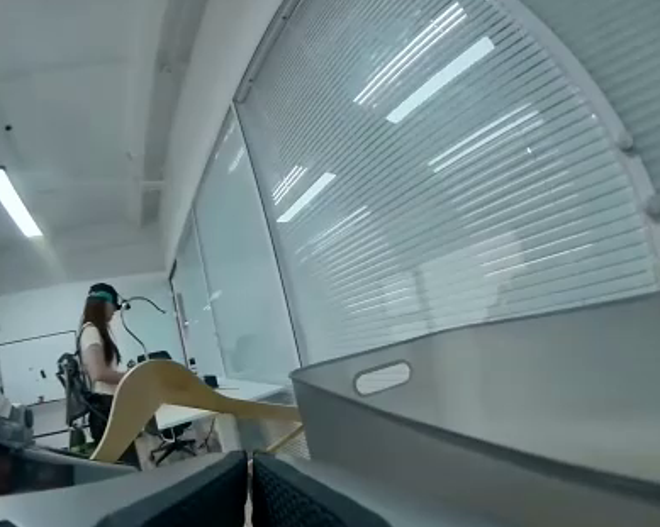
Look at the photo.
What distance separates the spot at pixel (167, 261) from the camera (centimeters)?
Roughly 348.2 cm from the viewpoint.
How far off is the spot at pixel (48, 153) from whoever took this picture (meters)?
It's roughly 1.691 m from the lens.
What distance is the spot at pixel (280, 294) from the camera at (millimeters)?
Around 1128 mm.
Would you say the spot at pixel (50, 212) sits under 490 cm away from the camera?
Yep
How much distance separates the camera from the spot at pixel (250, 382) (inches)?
Depth: 54.8 in.
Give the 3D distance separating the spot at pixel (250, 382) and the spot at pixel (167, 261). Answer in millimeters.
Approximately 3026 mm.
